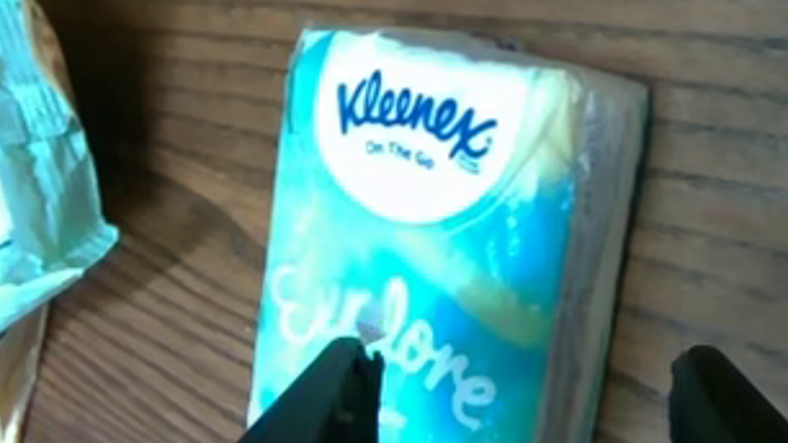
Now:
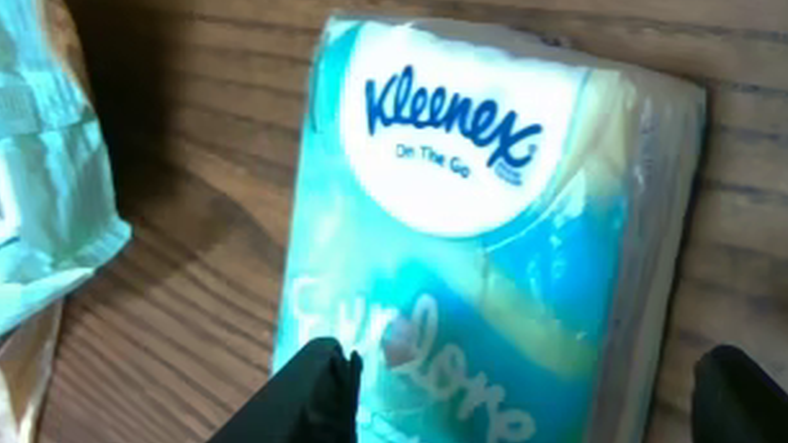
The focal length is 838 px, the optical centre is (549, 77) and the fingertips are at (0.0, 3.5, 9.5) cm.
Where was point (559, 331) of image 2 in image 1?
[515, 304]
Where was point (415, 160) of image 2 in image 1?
[384, 155]
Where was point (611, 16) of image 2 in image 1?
[562, 23]
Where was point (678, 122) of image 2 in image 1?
[621, 115]
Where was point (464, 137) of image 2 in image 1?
[428, 133]
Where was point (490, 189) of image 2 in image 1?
[452, 178]
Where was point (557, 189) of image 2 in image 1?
[512, 176]
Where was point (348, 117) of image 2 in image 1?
[323, 118]
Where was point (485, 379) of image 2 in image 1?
[450, 351]
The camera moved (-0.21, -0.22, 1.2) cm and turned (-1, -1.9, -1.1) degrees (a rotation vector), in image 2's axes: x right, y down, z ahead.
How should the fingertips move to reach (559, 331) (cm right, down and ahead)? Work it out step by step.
Match in image 1: (515, 304)
Lens distortion: small
Corrected for the turn = (515, 304) rotated by (1, 1.9, 1.1) degrees = (539, 288)
Parallax in y = 288 - 331 = -43 px
Pixels from centre = 288 - 77 = 211 px
Depth = (focal length × move down - pixels from centre × move ahead) / parallax = (838 × (-0.22) - 211 × 1.2) / (-43) = (-184.36 - 253.2) / (-43) = -437.56 / (-43) = 10.2 cm
Right of the camera = (x - centre x) × depth / focal length = (559 - 549) × 10.2 / 838 = 0.1 cm
Down from the camera = (y - centre y) × depth / focal length = (331 - 77) × 10.2 / 838 = 3.1 cm
From the fingertips = (right, down, depth) - fingertips = (0.1, 3.1, 10.2) - (0.0, 3.5, 9.5) = (0.1, -0.4, 0.7) cm
Would closing now pinch that exact spot? maybe
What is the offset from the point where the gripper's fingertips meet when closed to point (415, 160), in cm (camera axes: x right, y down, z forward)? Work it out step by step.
Match in image 1: (384, 155)
Lens distortion: small
Corrected for the turn = (384, 155) rotated by (1, 1.9, 1.1) degrees = (412, 137)
Parallax in y = 137 - 160 = -23 px
Pixels from centre = 137 - 77 = 60 px
Depth = (focal length × move down - pixels from centre × move ahead) / parallax = (838 × (-0.22) - 60 × 1.2) / (-23) = (-184.36 - 72) / (-23) = -256.36 / (-23) = 11.1 cm
Right of the camera = (x - centre x) × depth / focal length = (415 - 549) × 11.1 / 838 = -1.8 cm
Down from the camera = (y - centre y) × depth / focal length = (160 - 77) × 11.1 / 838 = 1.1 cm
From the fingertips = (right, down, depth) - fingertips = (-1.8, 1.1, 11.1) - (0.0, 3.5, 9.5) = (-1.8, -2.4, 1.6) cm
Would closing now pinch that exact spot? no
